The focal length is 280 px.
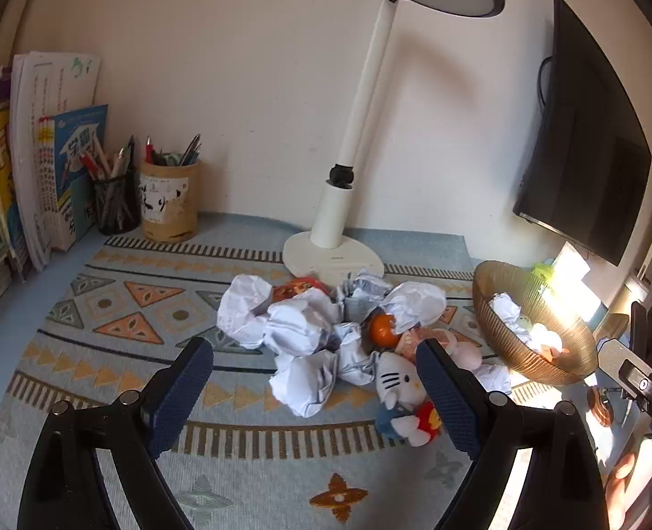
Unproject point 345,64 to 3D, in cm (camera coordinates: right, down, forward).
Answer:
(3.5, -31.2, 34.7)

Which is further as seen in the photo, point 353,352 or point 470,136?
point 470,136

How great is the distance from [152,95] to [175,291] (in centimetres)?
31.8

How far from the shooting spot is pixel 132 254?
1.059ft

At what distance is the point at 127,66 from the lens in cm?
27.1

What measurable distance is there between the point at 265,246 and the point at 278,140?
17.1 centimetres

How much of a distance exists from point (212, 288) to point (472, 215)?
1.741 ft

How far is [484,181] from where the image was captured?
498 mm

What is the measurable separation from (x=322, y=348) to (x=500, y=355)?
9.38 inches

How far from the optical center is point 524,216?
43.8 cm

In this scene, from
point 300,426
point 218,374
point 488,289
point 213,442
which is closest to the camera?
point 213,442

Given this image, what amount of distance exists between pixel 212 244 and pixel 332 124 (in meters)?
0.266

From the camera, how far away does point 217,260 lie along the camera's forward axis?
364mm

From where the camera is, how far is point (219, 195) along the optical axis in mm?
433

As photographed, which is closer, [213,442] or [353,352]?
[213,442]

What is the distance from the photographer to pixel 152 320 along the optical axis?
245 mm

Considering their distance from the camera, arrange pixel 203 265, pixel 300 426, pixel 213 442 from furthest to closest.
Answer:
pixel 203 265
pixel 300 426
pixel 213 442

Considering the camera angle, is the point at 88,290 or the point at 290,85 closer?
the point at 88,290

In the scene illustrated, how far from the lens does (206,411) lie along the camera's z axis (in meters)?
0.186

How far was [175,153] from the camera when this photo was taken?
37.4cm

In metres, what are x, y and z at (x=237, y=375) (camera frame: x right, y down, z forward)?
(-0.078, 0.100, 0.225)

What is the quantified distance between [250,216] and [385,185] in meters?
0.246

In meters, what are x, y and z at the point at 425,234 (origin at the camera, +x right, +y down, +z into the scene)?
(0.206, -0.063, 0.543)
